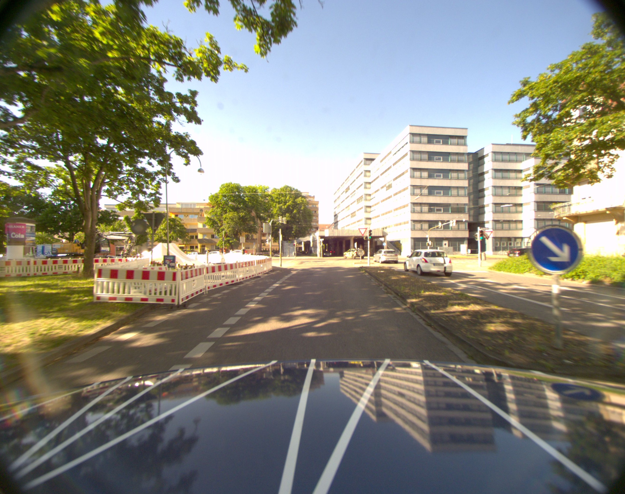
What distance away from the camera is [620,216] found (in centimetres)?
1579

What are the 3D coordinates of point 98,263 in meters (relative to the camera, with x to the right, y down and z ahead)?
(-14.36, 0.91, 14.62)

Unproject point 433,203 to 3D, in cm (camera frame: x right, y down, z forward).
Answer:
(2611, -1001, 4790)

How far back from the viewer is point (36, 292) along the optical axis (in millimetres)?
8375

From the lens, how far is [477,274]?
47.2 ft

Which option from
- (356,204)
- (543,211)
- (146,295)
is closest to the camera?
(146,295)

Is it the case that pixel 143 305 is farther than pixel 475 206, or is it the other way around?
pixel 475 206

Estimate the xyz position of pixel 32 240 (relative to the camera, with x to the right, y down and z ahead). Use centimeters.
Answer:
(-2231, -74, 1739)

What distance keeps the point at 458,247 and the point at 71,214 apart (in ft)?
213

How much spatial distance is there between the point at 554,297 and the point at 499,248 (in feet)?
173

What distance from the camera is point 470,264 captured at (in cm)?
2224

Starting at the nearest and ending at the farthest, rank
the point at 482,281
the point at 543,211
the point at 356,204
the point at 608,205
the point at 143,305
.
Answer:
the point at 143,305 → the point at 482,281 → the point at 608,205 → the point at 543,211 → the point at 356,204

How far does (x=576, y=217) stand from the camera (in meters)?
18.8

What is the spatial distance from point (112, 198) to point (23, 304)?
34.3 feet

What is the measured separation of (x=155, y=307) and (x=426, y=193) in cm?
5248

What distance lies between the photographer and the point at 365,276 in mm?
13136

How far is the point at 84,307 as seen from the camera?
19.3ft

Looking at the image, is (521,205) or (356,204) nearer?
(521,205)

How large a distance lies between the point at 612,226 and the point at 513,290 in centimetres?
1669

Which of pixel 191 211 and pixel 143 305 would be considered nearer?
pixel 143 305

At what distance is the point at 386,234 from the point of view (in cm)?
5071

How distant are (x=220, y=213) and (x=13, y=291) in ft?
146

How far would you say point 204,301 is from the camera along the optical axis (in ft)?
24.7
